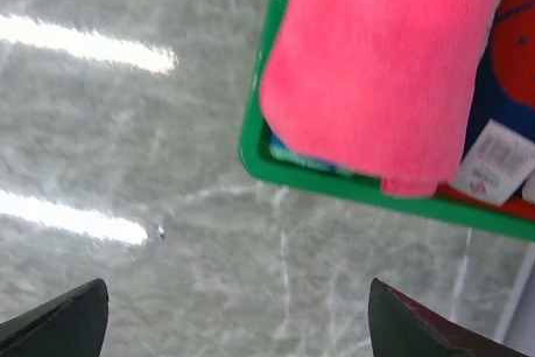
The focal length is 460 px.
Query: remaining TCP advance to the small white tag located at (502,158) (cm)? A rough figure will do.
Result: Around 10 cm forward.
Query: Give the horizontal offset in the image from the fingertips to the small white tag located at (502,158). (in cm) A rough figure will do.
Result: Should be 13 cm to the right.
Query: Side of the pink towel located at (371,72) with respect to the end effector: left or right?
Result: Right, as far as I can tell.
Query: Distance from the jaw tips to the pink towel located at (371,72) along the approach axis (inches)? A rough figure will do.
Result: Around 4 in forward.
